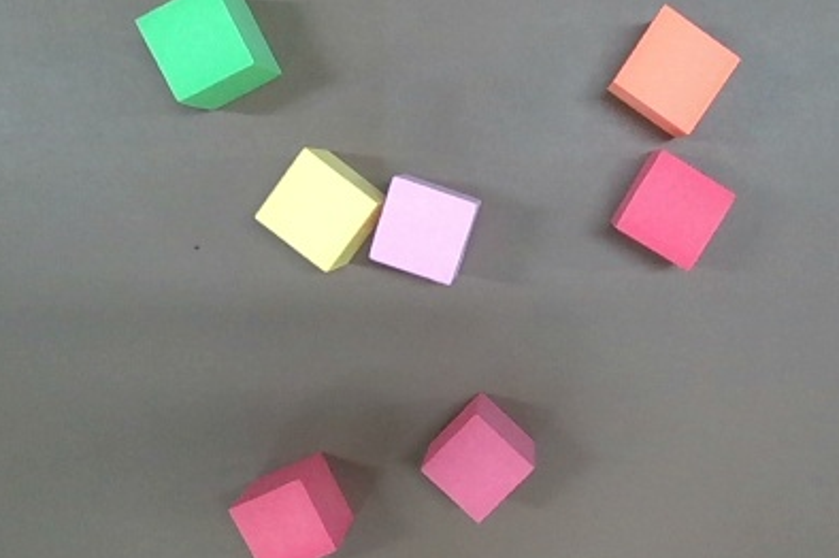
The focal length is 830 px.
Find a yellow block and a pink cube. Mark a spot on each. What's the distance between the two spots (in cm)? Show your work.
Yellow block: at (322, 207), depth ≈ 56.0 cm
Pink cube: at (671, 209), depth ≈ 55.7 cm
Offset across the image ≈ 23.7 cm
Depth offset = 56.0 − 55.7 = 0.3 cm
Distance = √(offset across the image² + depth offset²) = √(23.7² + 0.3²) = 23.7 cm
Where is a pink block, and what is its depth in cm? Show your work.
Position in the image: (482, 454)
Edges: (447, 492), (513, 423)
Span in the image = √((513 − 447)² + (492 − 423)²) = 95 px
Physical span ≈ 7.0 cm
Distance from the camera = focal length × physical span ÷ span in the image = 830 × 7.0 ÷ 95 = 61.2 cm
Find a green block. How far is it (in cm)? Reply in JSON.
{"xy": [203, 37], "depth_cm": 54.4}
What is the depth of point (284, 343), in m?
0.64
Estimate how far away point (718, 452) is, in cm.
64.4
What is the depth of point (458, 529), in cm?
65.8
